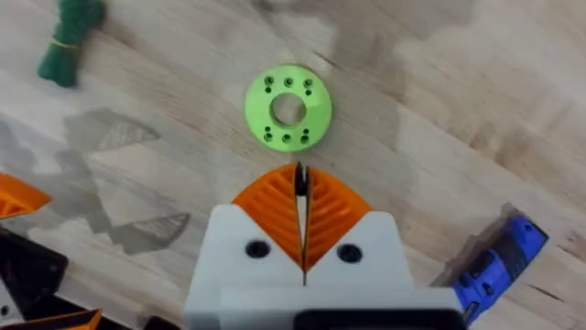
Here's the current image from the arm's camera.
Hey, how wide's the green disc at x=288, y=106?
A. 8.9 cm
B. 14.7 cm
A
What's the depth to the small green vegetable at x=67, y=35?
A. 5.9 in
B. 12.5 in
B
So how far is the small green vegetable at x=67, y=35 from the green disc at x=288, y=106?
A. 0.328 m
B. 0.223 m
B
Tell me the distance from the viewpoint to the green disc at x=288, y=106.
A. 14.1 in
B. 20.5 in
A
